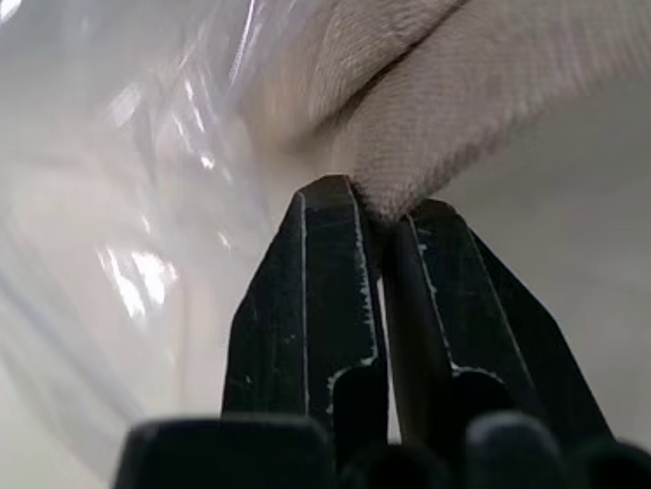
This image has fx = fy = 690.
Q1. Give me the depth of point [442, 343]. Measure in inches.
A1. 2.6

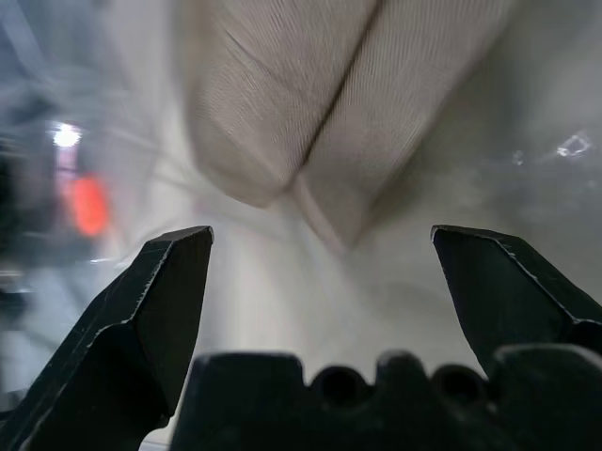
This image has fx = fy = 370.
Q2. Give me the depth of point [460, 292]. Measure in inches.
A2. 3.5

